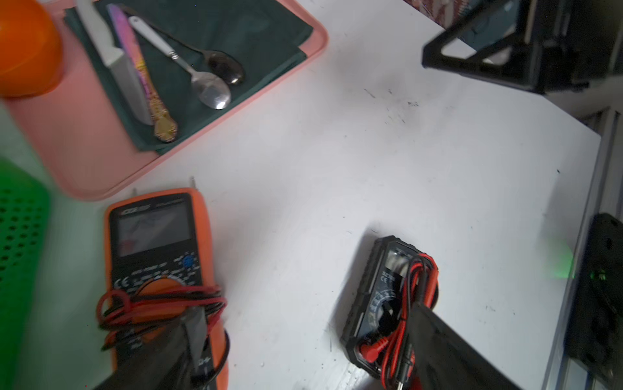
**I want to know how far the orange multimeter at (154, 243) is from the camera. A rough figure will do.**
0.19 m

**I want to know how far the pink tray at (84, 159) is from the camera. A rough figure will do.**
0.24 m

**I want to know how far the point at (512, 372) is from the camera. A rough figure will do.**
0.23 m

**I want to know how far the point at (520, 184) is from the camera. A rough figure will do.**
0.31 m

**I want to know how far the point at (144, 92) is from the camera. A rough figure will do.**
0.27 m

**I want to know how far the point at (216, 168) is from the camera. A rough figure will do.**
0.26 m

